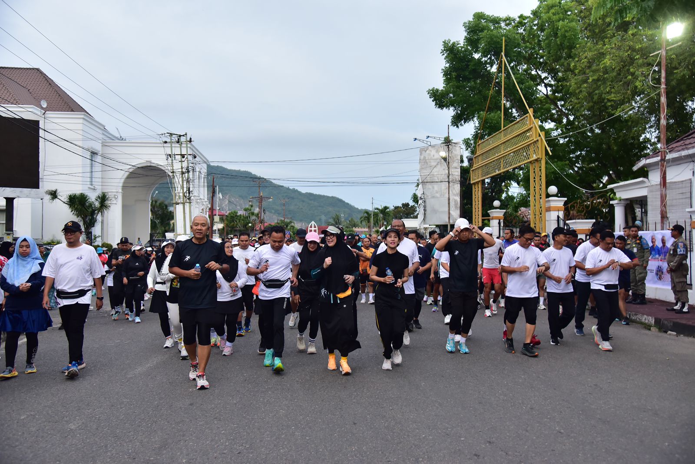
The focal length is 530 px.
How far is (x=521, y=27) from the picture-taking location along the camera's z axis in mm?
30344

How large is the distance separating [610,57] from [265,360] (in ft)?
66.8

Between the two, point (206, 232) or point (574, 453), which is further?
point (206, 232)

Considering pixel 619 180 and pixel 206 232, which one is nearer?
pixel 206 232

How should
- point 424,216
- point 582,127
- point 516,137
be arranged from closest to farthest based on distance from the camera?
point 516,137
point 582,127
point 424,216

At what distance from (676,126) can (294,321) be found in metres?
19.5

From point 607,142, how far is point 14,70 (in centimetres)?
4790

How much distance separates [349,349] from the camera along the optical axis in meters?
6.37

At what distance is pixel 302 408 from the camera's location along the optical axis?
500cm

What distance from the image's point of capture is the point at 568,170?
27.3 meters

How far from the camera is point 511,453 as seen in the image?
3.88m

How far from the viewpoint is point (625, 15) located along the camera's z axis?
19.7 ft

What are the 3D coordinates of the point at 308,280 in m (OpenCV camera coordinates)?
(-0.50, 0.62, 6.85)

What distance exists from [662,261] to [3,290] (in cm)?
1317

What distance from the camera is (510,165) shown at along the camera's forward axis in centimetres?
1875

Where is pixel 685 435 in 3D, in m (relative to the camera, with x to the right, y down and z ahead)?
(2.67, 1.60, 4.20)

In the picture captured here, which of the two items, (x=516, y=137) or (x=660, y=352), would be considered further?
(x=516, y=137)

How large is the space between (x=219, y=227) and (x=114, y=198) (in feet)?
55.7

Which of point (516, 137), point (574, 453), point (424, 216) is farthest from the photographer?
point (424, 216)

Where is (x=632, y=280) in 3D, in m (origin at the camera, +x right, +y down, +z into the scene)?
(6.61, 1.12, 12.32)

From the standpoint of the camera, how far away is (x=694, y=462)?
3.69 meters

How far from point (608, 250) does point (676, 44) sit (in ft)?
38.6

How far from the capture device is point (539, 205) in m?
17.3
